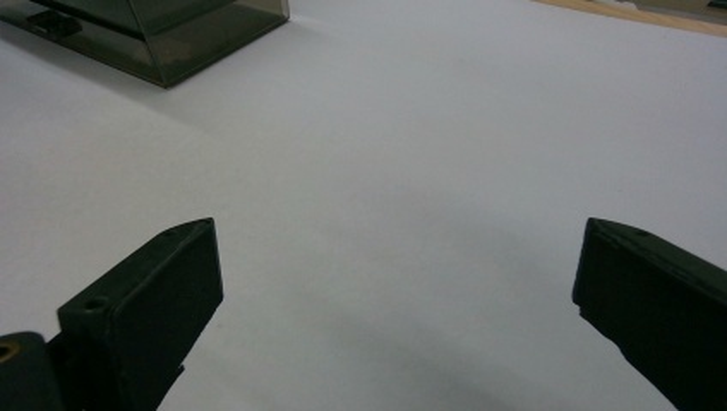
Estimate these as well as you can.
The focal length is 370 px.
Prompt: How far off is the spot at x=232, y=93 from whoever took this picture?
Response: 24.6cm

Prompt: How far off is the spot at x=328, y=343 from whoever took this picture?
Response: 13.4cm

Prompt: How far off is the spot at x=210, y=209 from whoever took this picture?
Response: 17.7cm

Prompt: How far off is the spot at x=628, y=115 from whoever took this picture?
Response: 22.8cm

Prompt: How far off is the spot at x=703, y=199 from whoever took this picture?
Response: 18.1cm

Prompt: How far off is the spot at x=198, y=77 from whoever took this picture?
Response: 25.9cm

Prompt: So how far away from us is the spot at x=52, y=273 in this picture?
Response: 15.4cm

